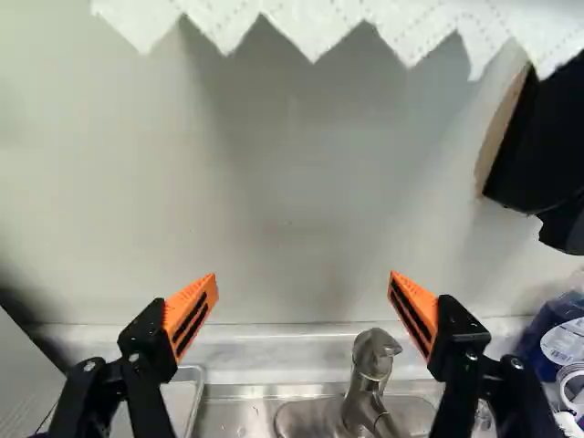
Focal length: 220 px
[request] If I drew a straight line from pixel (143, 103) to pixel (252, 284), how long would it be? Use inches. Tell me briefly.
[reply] Straight line: 10.4 inches.
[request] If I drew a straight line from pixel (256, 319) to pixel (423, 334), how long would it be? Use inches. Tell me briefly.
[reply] Straight line: 12.3 inches.
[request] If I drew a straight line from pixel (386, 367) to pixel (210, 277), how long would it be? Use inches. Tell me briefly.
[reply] Straight line: 9.0 inches.
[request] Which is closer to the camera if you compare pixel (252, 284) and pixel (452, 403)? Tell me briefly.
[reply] That would be pixel (452, 403).
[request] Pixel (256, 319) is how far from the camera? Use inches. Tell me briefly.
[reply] Maybe 15.1 inches.
